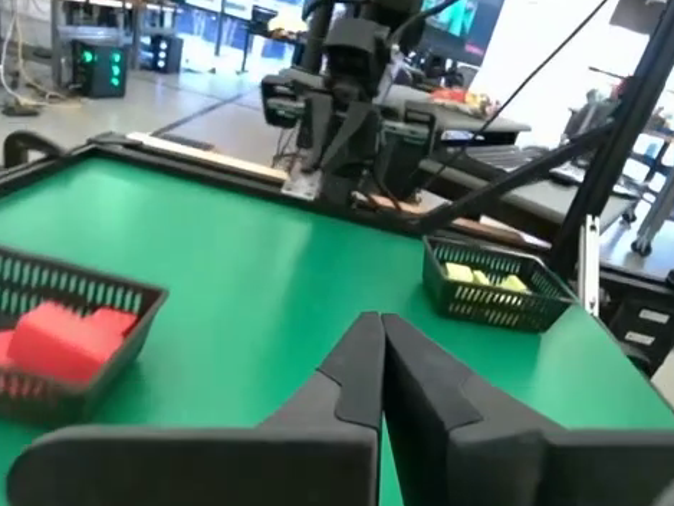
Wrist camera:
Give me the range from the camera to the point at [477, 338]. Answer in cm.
Approximately 48.9 centimeters
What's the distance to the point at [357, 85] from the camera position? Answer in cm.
Approximately 45.9 centimeters
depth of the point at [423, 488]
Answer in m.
Approximately 0.069 meters
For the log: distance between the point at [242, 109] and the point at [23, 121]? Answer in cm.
Approximately 225.5 centimeters
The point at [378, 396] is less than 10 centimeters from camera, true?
Yes
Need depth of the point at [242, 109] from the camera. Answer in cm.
Approximately 513.6 centimeters
